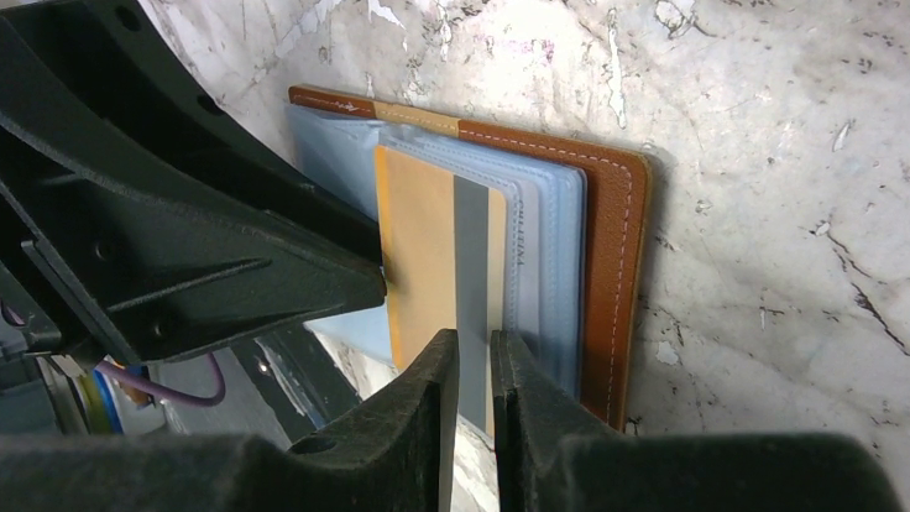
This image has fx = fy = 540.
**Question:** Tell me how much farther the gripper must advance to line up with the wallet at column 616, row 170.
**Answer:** Approximately 9 mm

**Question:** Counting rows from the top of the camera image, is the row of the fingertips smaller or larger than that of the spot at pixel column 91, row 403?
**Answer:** Smaller

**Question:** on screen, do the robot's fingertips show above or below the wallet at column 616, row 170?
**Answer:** Below

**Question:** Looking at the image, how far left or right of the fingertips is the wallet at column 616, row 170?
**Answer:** Right by 31 mm

